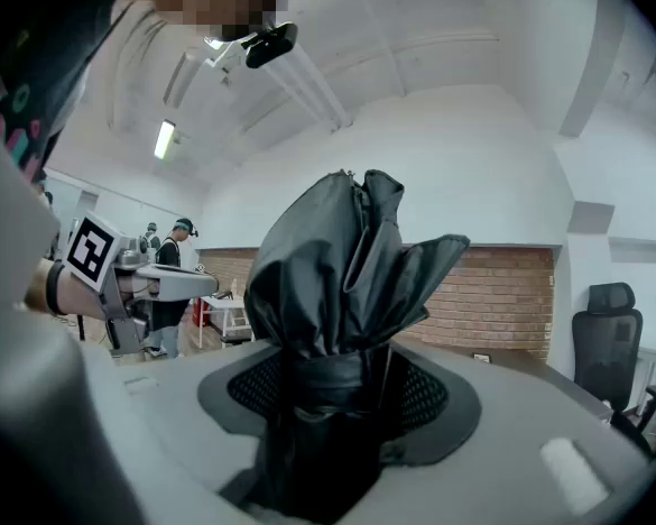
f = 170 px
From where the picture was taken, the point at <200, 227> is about 347.2cm away.
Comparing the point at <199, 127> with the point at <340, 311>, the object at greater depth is the point at <199, 127>.
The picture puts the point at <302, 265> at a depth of 8.4cm.
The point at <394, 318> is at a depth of 8.5cm.
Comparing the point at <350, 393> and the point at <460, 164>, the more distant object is the point at <460, 164>.
